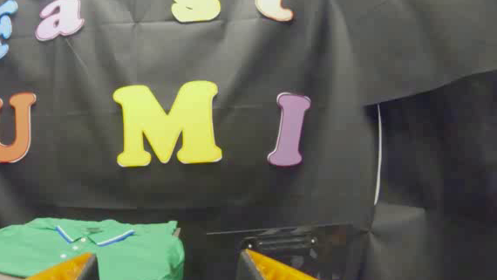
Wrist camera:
<question>camera-to-spot at x=193, y=218 minus camera-to-green shirt at x=135, y=263, in cm? Format: JSON</question>
<answer>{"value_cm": 61.5}</answer>
<question>What distance is there between the green shirt at x=135, y=263 and the spot at x=374, y=160, in cm? Format: JSON</question>
<answer>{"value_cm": 98.6}</answer>
<question>I want to know how far the spot at x=362, y=7 is from the camera. Use cm. Format: JSON</question>
<answer>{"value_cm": 96.9}</answer>
<question>Distance of the spot at x=32, y=119 from the lens, in cm? Format: JSON</question>
<answer>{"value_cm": 87.5}</answer>
<question>From the camera, how far is the spot at x=228, y=110, in cm? Format: JSON</question>
<answer>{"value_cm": 102.2}</answer>
